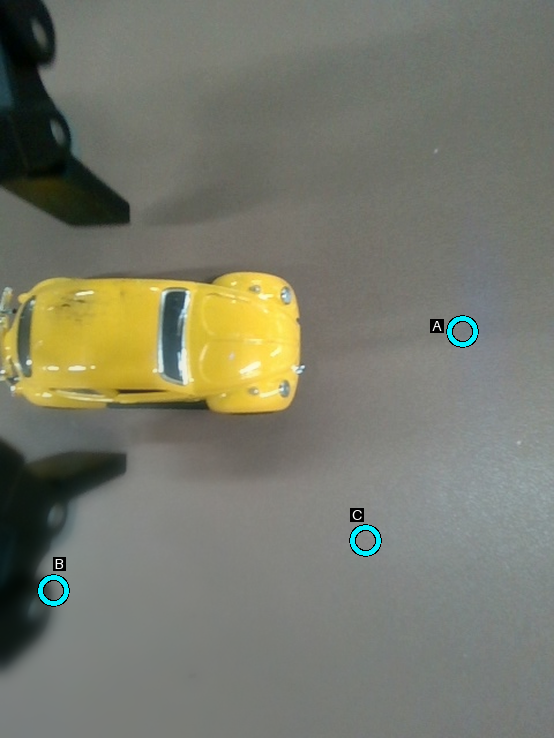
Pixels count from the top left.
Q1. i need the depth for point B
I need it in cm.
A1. 16.2

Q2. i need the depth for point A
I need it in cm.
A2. 15.0

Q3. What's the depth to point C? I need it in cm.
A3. 15.0

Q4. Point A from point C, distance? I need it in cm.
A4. 7.8

